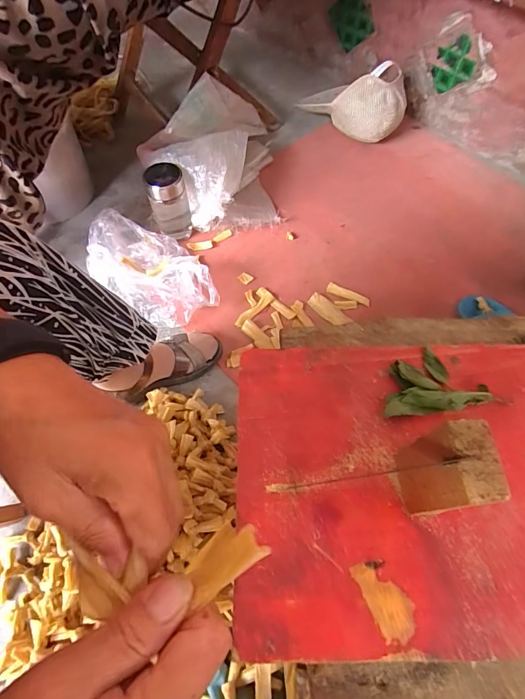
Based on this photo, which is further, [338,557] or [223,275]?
[223,275]

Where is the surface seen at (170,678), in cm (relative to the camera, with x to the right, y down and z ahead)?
(-3.5, 12.4, 14.5)

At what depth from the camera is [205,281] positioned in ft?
2.400

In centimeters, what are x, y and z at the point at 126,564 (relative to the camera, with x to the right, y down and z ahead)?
(-6.4, 10.2, 18.3)

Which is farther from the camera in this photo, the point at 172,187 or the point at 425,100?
the point at 425,100

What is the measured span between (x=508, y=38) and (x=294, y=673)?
1189 millimetres

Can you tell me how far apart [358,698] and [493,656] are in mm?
69

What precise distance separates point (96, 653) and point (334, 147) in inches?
41.74

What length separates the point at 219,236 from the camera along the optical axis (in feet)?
2.790

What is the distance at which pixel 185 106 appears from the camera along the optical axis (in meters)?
0.760

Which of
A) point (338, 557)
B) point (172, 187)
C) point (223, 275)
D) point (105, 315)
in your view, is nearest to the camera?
point (338, 557)

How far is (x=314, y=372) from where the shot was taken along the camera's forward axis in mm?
252

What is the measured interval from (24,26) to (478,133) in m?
0.970

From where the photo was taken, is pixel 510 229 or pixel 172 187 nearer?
pixel 172 187

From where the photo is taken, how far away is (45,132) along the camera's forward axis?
0.607 metres

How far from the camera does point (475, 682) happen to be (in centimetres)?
19.1

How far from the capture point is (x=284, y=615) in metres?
0.194

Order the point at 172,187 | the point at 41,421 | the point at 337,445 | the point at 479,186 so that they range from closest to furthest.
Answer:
1. the point at 41,421
2. the point at 337,445
3. the point at 172,187
4. the point at 479,186

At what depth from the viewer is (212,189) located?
2.496ft

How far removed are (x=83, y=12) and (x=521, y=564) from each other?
0.716 meters

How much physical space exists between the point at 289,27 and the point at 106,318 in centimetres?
114.2

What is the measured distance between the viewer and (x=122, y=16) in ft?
1.745

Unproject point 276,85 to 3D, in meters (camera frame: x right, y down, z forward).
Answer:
(0.042, -0.768, 1.124)
